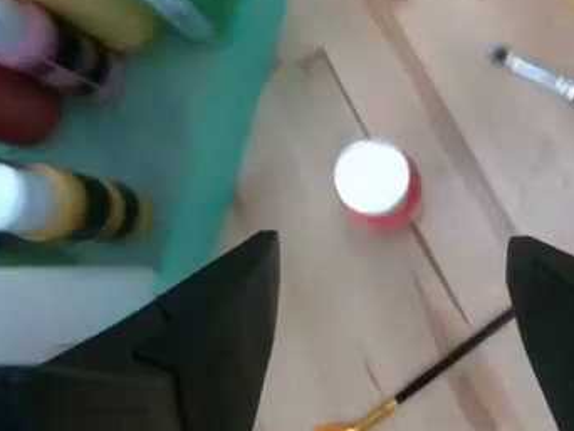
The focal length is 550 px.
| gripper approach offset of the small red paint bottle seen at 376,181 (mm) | 82 |
